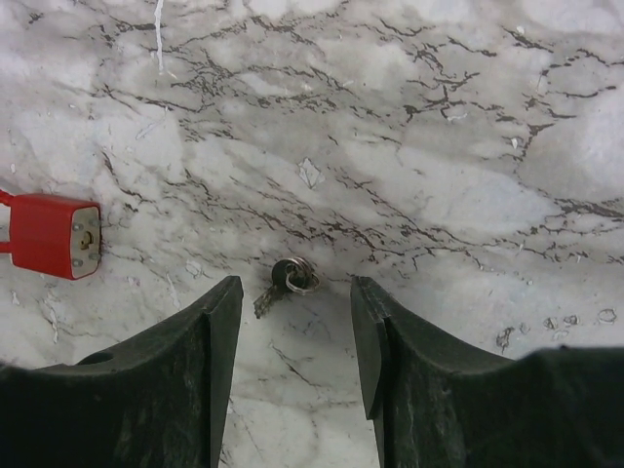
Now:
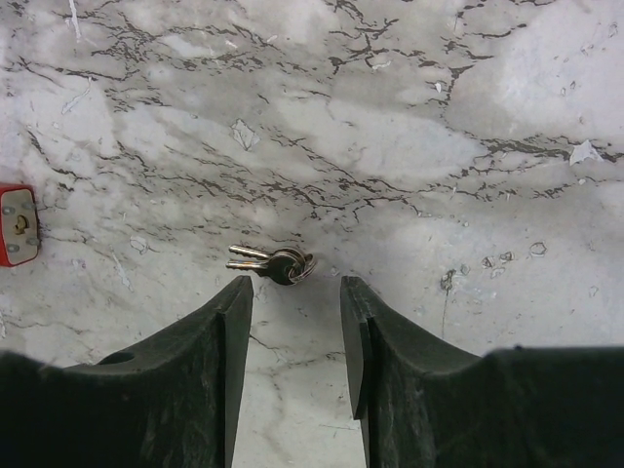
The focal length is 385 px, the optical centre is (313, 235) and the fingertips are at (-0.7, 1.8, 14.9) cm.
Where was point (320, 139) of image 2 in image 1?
[386, 184]
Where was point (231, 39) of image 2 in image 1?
[307, 81]
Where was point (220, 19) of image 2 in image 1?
[299, 61]
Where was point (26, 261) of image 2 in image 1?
[87, 275]
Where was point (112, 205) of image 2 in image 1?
[173, 229]
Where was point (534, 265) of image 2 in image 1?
[602, 332]
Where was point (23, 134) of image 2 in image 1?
[98, 154]
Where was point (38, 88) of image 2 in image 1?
[117, 113]
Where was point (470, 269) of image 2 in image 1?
[530, 329]
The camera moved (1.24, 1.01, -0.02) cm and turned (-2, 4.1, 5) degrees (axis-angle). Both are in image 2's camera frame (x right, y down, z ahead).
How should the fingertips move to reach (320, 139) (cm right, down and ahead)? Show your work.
In image 1: (386, 184)
Lens distortion: small
With the camera's turn undone = (386, 184) rotated by (2, -4.1, -5) degrees = (353, 166)
Parallax in x = 353 - 320 = 33 px
Pixels from centre = 353 - 313 = 40 px
Depth = (focal length * move right - pixels from centre * move ahead) / parallax = (385 * 1.24 - 40 * (-0.02)) / 33 = (477.4 - (-0.8)) / 33 = 478.2 / 33 = 14.5 cm
Right of the camera = (x - centre x) * depth / focal length = (320 - 313) * 14.5 / 385 = 0.3 cm
Down from the camera = (y - centre y) * depth / focal length = (139 - 235) * 14.5 / 385 = -3.6 cm
From the fingertips = (right, down, depth) - fingertips = (0.3, -3.6, 14.5) - (-0.7, 1.8, 14.9) = (1.0, -5.4, -0.4) cm
If I closed now, would that point be between the fingertips? no
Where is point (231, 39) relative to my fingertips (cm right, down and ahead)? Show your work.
In image 1: (307, 81)
Lens distortion: small
With the camera's turn undone = (307, 81) rotated by (2, -4.1, -5) degrees = (265, 67)
Parallax in x = 265 - 231 = 34 px
Pixels from centre = 265 - 313 = -48 px
Depth = (focal length * move right - pixels from centre * move ahead) / parallax = (385 * 1.24 - (-48) * (-0.02)) / 34 = (477.4 - 0.96) / 34 = 476.44 / 34 = 14.0 cm
Right of the camera = (x - centre x) * depth / focal length = (231 - 313) * 14.0 / 385 = -3.0 cm
Down from the camera = (y - centre y) * depth / focal length = (39 - 235) * 14.0 / 385 = -7.1 cm
From the fingertips = (right, down, depth) - fingertips = (-3.0, -7.1, 14.0) - (-0.7, 1.8, 14.9) = (-2.3, -8.9, -0.9) cm
If I closed now, would that point be between the fingertips? no
